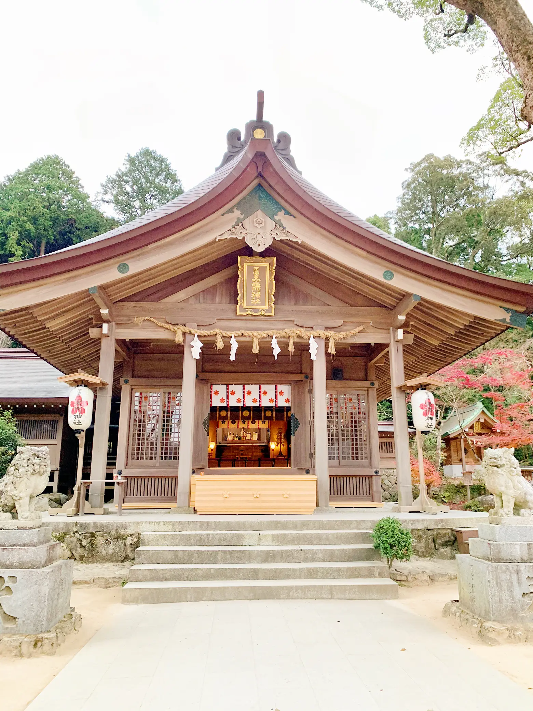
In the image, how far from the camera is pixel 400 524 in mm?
6105

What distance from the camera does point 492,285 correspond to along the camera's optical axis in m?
7.57

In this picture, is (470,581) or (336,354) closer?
(470,581)

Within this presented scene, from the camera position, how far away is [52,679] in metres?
3.30

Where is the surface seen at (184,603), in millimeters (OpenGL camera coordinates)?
(-920, -2776, -5020)

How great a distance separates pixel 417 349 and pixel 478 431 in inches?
360

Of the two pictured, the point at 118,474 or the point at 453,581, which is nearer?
the point at 453,581

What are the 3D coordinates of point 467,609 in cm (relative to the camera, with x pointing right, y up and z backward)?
(199, -252, -444)

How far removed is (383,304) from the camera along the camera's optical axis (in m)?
8.86

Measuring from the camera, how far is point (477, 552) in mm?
4473

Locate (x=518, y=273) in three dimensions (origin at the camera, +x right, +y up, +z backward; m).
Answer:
(14.44, 4.66, -25.64)

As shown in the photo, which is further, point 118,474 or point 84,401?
point 118,474

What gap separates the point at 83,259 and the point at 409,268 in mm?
5475

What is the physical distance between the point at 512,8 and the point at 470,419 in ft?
43.6

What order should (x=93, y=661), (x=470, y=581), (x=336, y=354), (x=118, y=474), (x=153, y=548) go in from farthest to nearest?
(x=336, y=354), (x=118, y=474), (x=153, y=548), (x=470, y=581), (x=93, y=661)

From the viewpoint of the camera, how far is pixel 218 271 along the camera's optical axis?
28.8 feet

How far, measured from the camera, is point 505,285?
7520mm

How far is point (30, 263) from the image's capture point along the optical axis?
6.95 meters

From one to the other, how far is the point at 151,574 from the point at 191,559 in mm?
518

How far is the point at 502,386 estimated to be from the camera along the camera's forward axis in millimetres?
19344

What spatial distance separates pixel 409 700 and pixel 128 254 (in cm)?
691

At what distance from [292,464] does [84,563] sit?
4951mm

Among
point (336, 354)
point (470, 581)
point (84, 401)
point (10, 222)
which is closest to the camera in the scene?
point (470, 581)
